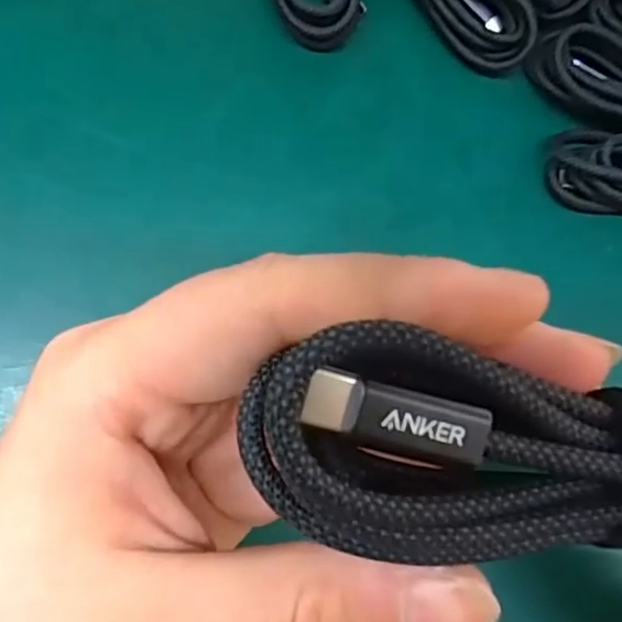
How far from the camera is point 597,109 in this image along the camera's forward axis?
0.842 feet

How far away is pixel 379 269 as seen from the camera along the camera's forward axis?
0.090m

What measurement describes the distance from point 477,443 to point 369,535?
19mm

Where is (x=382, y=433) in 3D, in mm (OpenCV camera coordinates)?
(9, 16, 80)

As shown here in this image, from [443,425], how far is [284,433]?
22 mm

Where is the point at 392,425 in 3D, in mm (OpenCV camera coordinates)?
(10, 15, 80)

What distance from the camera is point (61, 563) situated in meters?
0.092

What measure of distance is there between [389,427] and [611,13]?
0.259 m

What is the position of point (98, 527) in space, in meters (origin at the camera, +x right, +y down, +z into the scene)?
(-0.033, 0.034, 0.094)

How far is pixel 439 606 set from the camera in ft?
0.296

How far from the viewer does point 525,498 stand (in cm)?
9.1

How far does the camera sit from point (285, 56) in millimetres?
270

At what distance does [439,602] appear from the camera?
90mm

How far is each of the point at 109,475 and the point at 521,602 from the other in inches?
7.74

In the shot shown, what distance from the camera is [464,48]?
262 mm

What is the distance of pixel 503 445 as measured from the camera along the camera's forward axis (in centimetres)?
8.7
